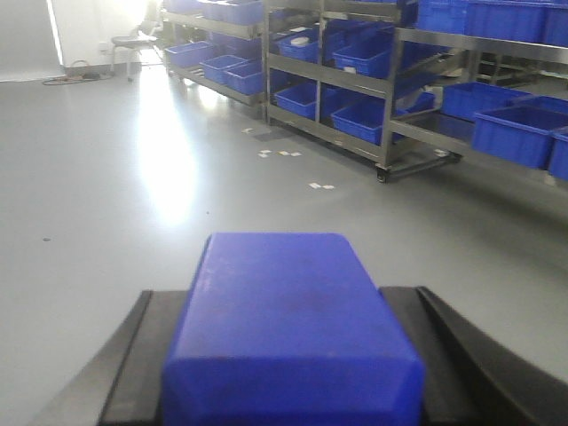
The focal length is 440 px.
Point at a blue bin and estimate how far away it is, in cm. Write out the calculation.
Location: (516, 133)
Endpoints: (475, 124), (552, 142)
Size in the image = √((552 - 475)² + (142 - 124)²) = 79 px
Actual size ≈ 31.4 cm
Depth = focal length · actual size / size in the image = 440 · 31.4 / 79 = 174.9 cm
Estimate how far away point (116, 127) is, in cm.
343.3
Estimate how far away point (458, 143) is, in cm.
204.6
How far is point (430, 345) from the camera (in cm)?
9.5
